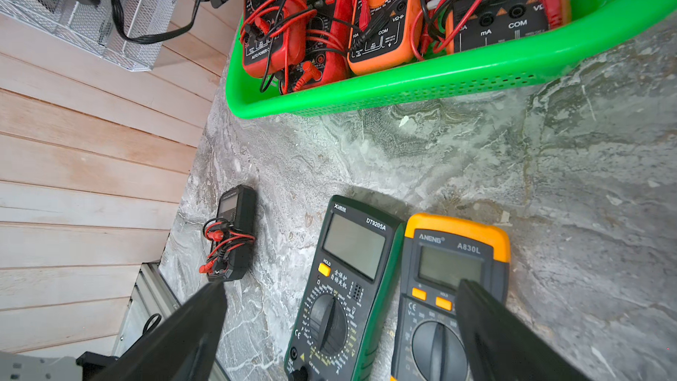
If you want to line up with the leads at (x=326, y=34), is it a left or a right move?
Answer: It's left for the leads at (x=326, y=34).
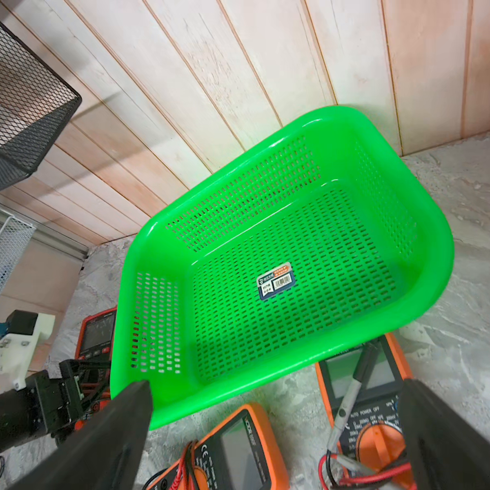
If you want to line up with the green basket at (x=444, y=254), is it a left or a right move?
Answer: It's right for the green basket at (x=444, y=254).
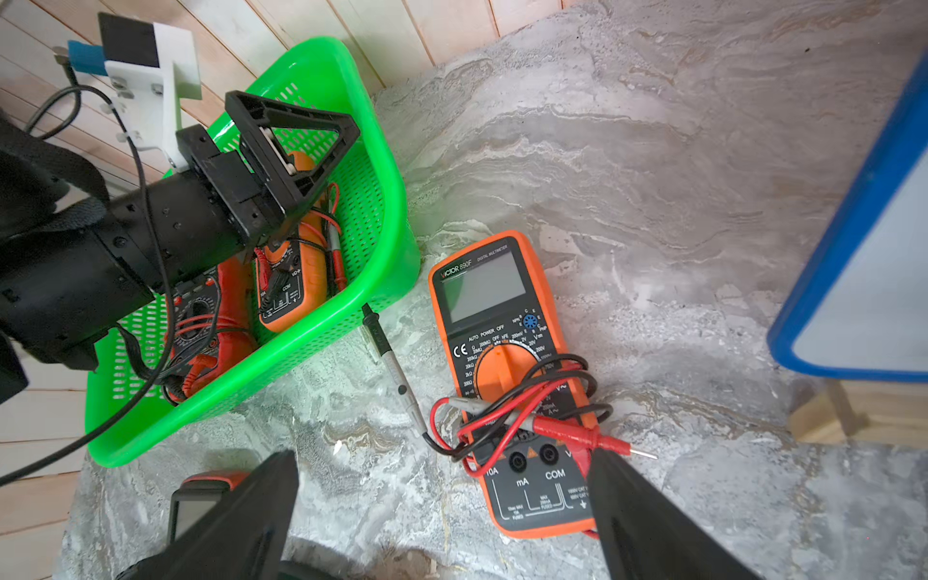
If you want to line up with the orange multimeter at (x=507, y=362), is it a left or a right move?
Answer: It's right for the orange multimeter at (x=507, y=362).
